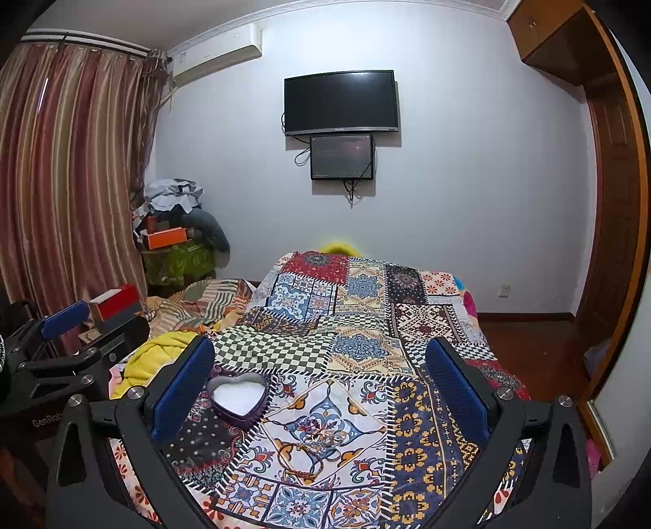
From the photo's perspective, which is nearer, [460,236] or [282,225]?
[460,236]

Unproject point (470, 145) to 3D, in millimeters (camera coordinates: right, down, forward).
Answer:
(989, -799, 1260)

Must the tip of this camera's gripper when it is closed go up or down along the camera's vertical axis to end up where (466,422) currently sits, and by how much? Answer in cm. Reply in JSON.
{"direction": "down", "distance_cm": 1.9}

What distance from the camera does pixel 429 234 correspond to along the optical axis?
1.52 metres

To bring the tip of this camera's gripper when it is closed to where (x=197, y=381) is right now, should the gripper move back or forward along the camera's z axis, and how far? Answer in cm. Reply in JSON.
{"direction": "back", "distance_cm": 4.2}

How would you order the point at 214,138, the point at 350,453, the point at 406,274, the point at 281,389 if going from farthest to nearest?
1. the point at 214,138
2. the point at 406,274
3. the point at 281,389
4. the point at 350,453

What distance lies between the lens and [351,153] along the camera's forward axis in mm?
1416

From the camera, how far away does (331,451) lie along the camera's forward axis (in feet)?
0.93

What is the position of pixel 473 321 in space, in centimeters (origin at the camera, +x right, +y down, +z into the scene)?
(50.3, 16.9, 68.4)

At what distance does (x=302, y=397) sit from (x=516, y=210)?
1.78m

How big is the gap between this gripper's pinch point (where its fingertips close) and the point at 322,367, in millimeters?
331

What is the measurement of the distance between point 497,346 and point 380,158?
146.9cm

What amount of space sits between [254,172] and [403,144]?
1036 millimetres

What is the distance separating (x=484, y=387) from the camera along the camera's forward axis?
0.07 m

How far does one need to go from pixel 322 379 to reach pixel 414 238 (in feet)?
4.51

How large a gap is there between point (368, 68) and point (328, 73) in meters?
0.27

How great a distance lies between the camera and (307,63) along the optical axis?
1.33 m

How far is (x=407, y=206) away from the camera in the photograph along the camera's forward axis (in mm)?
1504

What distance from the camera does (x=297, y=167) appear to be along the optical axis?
62.97 inches

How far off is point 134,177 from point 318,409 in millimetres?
2273

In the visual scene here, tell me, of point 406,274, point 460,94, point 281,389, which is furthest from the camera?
point 460,94

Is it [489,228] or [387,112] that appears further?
[489,228]

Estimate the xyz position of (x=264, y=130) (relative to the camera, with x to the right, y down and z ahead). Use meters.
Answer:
(-0.372, -0.976, 1.563)

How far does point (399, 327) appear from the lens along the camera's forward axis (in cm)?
69.3

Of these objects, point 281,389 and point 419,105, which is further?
point 419,105

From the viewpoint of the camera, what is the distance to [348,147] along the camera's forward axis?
4.619 ft

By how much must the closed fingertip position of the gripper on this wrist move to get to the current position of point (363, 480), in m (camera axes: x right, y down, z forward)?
(0.053, 0.210, 0.083)
